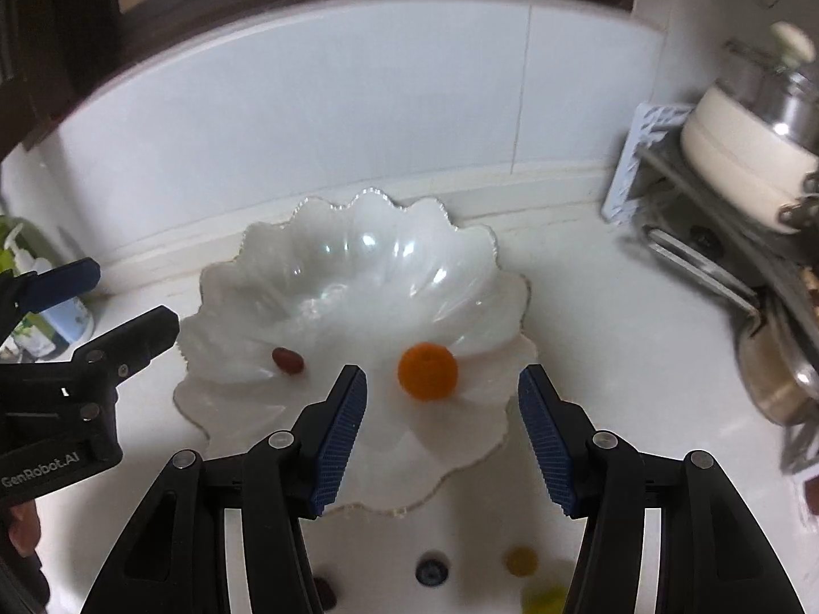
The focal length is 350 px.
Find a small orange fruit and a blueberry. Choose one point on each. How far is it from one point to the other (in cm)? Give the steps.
Small orange fruit: pixel (427, 370), depth ≈ 24.7 cm
Blueberry: pixel (431, 569), depth ≈ 17.3 cm
Difference in the image plane ≈ 12.7 cm
Depth difference = 24.7 − 17.3 = 7.4 cm
Distance = √(difference in the image plane² + depth difference²) = √(12.7² + 7.4²) = 14.7 cm
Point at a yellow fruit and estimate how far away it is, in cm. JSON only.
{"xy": [521, 560], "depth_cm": 18.2}
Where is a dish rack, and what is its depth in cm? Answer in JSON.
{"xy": [654, 159], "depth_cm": 29.4}
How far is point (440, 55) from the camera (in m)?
0.27
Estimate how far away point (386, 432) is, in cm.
24.5
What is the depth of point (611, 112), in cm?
35.4
